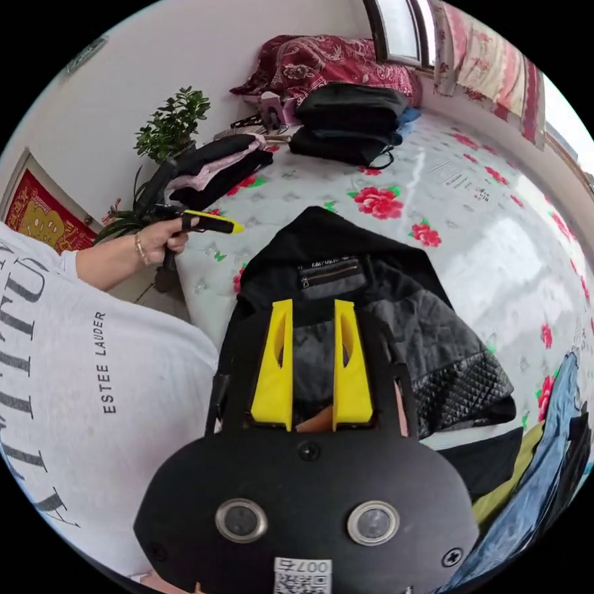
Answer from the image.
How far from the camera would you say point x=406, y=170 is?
49.5 cm

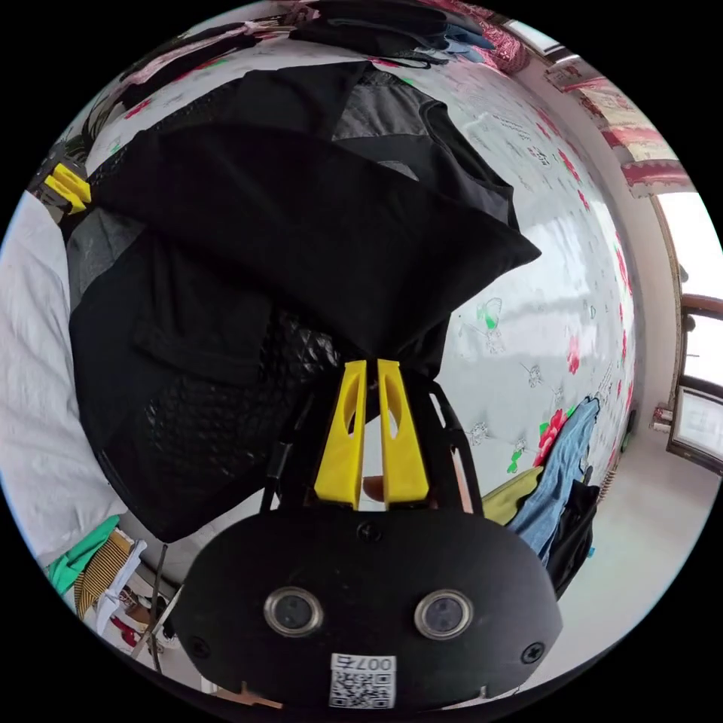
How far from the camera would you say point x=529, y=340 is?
24.2 cm

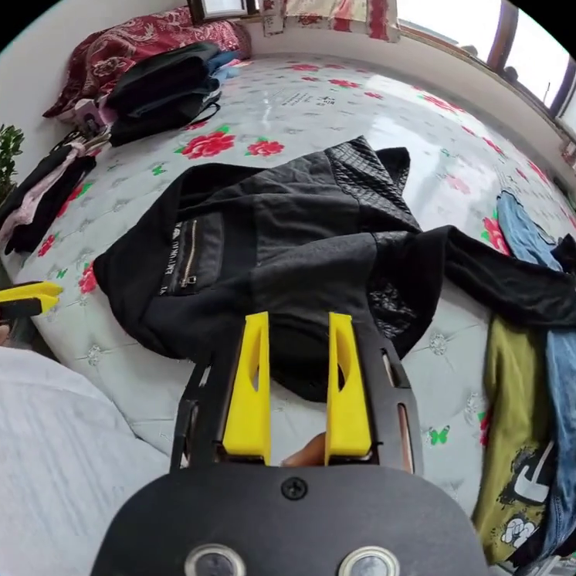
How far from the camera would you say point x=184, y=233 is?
31.5 cm

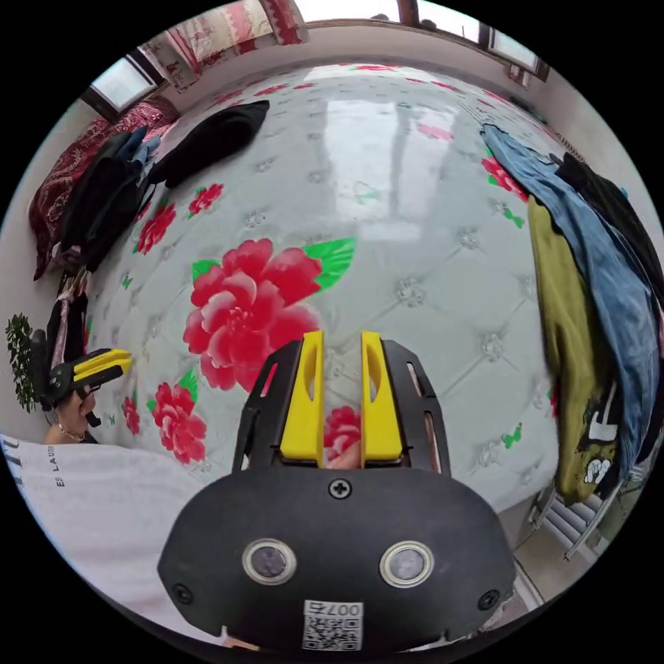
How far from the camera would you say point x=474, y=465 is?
16.2 cm

